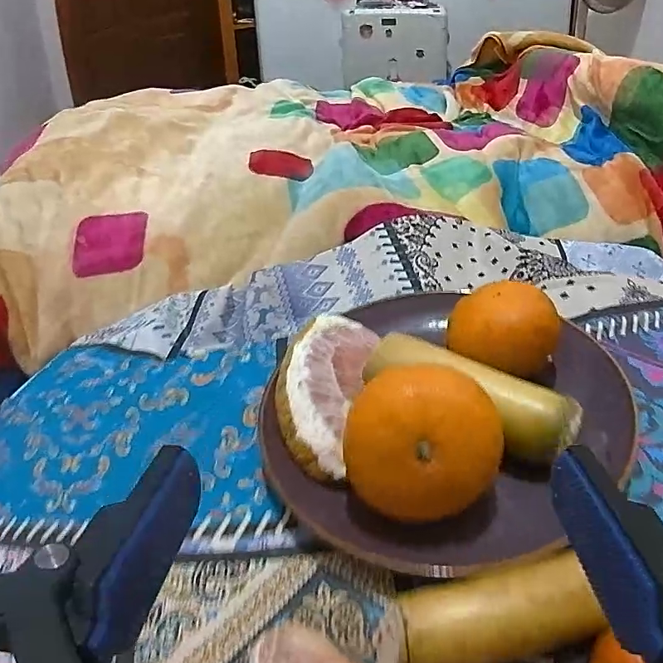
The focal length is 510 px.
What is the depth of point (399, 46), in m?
1.529
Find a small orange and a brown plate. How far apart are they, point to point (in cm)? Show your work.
Small orange: pixel (506, 324), depth ≈ 25.7 cm
Brown plate: pixel (510, 524), depth ≈ 20.6 cm
Difference in the image plane ≈ 8.7 cm
Depth difference = 25.7 − 20.6 = 5.1 cm
Straight-line distance = √(difference in the image plane² + depth difference²) = √(8.7² + 5.1²) = 10.1 cm
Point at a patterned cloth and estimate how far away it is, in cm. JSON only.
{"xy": [142, 197], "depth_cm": 54.8}
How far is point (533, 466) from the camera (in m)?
0.233
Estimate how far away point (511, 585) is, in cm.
15.9
